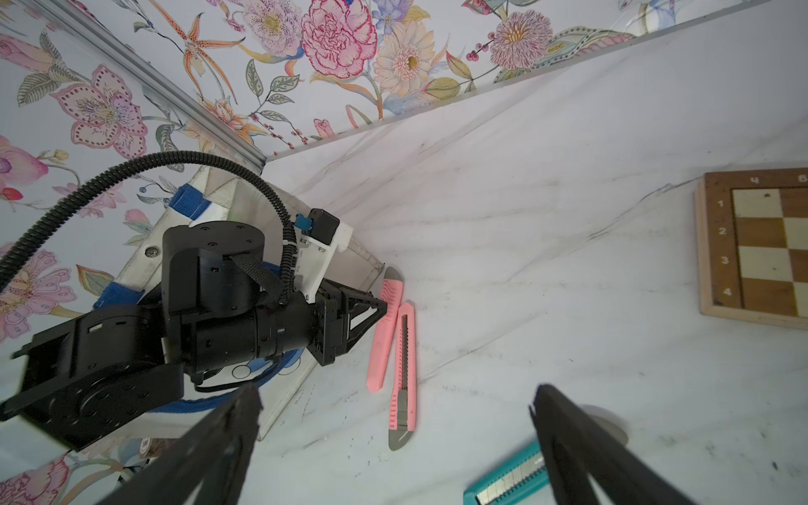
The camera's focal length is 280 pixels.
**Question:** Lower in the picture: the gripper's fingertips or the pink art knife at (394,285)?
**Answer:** the gripper's fingertips

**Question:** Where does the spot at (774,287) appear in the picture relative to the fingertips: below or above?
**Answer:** above

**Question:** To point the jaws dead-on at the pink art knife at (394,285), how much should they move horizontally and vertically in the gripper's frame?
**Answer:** left: 0.4cm, down: 14.5cm

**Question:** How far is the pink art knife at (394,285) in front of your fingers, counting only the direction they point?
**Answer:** around 27.6cm

